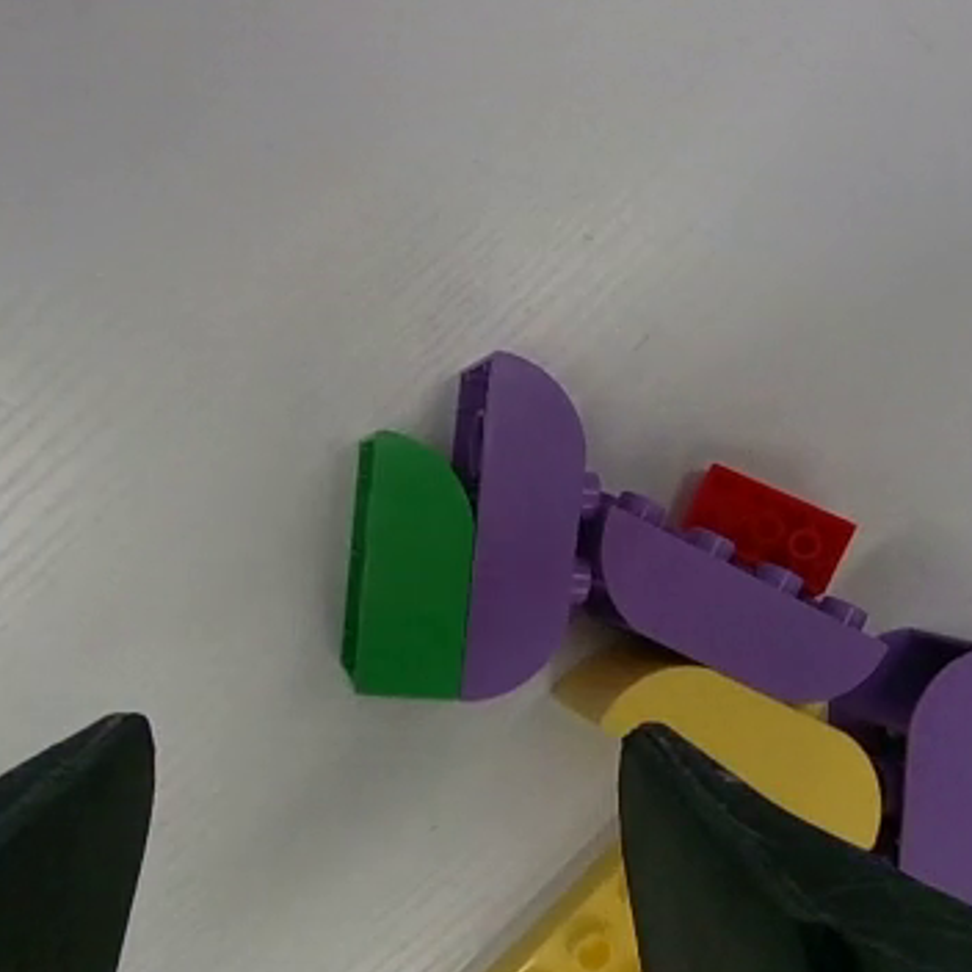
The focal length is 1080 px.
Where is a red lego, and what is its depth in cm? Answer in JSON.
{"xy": [774, 528], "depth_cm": 22.2}
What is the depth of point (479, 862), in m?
0.233
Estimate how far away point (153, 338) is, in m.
0.210
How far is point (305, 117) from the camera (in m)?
0.209
